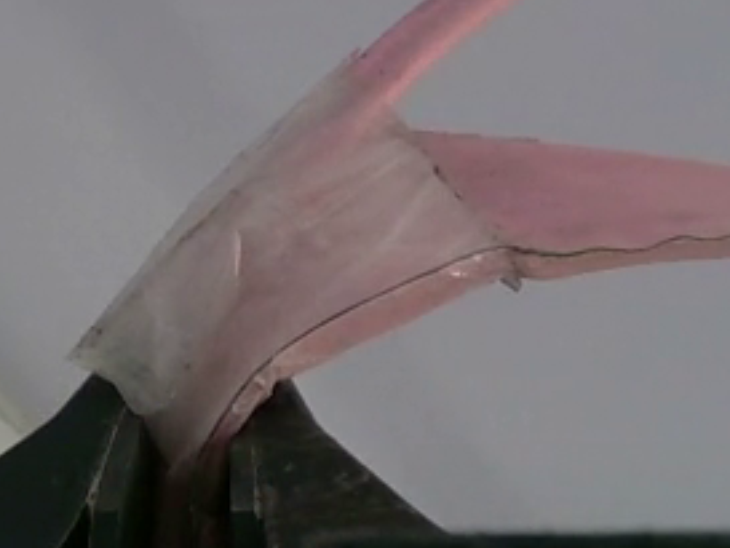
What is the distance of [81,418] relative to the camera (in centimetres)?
11.0

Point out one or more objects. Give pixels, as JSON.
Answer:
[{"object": "taped pink band", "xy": [298, 231]}]

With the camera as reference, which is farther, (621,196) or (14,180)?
(14,180)

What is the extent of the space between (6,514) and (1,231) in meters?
0.617

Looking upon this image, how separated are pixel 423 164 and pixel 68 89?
520 millimetres

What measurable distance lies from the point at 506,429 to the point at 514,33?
32.0cm

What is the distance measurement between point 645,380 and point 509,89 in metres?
0.261

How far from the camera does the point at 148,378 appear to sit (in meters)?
0.115

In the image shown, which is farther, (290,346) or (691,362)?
(691,362)

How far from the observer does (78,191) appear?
2.120ft

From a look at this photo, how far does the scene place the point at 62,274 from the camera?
2.256ft

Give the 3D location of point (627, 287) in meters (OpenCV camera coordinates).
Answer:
(0.170, 0.008, 0.712)

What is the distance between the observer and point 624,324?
73.3 centimetres

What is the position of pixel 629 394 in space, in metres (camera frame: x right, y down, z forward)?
(0.186, 0.085, 0.775)

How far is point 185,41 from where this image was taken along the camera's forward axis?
58.6 centimetres

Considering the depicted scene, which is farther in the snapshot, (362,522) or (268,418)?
(268,418)

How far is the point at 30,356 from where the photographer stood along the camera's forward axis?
0.732m

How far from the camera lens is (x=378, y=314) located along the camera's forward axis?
11.6 centimetres
